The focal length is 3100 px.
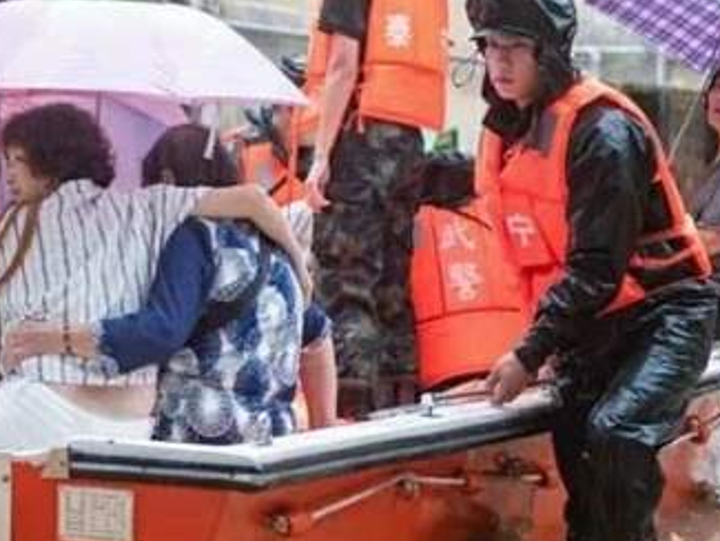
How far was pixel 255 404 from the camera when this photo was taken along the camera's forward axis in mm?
7781

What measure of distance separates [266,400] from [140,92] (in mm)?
841

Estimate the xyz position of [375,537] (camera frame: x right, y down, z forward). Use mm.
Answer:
(41, 699, 8138)

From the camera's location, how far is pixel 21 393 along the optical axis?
7638mm

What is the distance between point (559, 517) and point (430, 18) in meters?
1.73

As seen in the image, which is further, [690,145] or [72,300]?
[690,145]

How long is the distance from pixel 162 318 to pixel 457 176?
7.10 feet

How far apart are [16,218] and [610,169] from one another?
1673 mm

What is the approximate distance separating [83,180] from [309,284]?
771mm

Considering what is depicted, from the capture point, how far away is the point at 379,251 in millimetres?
9668

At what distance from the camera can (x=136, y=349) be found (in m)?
7.56

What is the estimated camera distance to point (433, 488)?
27.5 ft

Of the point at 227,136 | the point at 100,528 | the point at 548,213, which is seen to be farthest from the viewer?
the point at 227,136

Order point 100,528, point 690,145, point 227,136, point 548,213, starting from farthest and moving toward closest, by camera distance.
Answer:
point 690,145, point 227,136, point 548,213, point 100,528

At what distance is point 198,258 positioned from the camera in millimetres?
7691

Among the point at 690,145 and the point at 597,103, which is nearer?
the point at 597,103

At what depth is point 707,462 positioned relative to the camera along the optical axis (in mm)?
11091

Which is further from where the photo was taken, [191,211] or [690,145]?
[690,145]

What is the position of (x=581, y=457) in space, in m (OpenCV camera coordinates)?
(0.62, 0.53, 8.81)

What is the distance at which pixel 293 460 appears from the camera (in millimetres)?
7391

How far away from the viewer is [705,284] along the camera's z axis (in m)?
8.80

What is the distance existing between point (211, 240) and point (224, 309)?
17 cm

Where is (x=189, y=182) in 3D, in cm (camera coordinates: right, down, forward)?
(-43, -22, 784)
